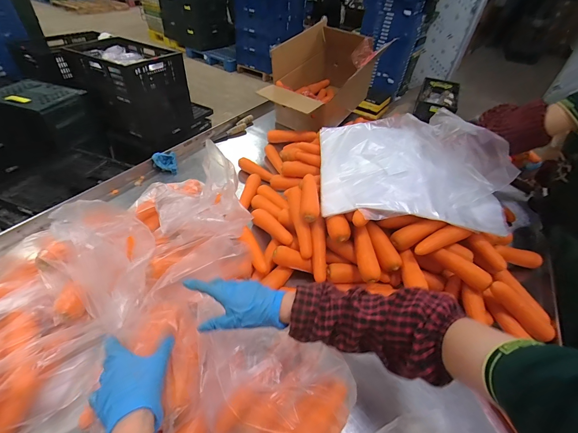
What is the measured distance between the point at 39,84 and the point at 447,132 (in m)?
1.964

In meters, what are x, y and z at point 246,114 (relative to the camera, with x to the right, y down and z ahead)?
(-0.176, -0.427, 1.213)

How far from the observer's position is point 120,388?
34.9 cm

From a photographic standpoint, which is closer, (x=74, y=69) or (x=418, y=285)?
(x=418, y=285)

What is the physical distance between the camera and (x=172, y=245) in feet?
2.064

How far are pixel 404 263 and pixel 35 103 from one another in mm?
1731

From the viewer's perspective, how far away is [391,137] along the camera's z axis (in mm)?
801

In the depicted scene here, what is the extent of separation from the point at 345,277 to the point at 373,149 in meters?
0.358

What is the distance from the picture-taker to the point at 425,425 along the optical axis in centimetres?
48.5

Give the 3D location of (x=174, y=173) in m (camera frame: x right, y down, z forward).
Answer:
(-0.367, -0.137, 0.926)

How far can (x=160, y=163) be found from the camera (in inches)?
35.99

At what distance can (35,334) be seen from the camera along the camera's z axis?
47.8cm

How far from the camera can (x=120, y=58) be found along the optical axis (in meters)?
1.704

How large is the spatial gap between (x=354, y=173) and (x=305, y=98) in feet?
1.573

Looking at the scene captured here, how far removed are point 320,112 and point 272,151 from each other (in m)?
0.243

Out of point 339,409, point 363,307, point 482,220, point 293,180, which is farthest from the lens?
point 293,180

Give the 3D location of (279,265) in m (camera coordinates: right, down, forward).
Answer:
(-0.023, 0.111, 0.660)

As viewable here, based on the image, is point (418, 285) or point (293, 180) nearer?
point (418, 285)

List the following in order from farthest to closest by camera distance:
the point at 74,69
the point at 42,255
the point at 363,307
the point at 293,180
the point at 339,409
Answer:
the point at 74,69
the point at 293,180
the point at 42,255
the point at 339,409
the point at 363,307

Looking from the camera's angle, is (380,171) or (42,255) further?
(380,171)

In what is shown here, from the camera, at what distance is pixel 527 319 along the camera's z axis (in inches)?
22.86

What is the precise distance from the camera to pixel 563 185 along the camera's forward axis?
0.759 meters

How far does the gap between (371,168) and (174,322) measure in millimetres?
545
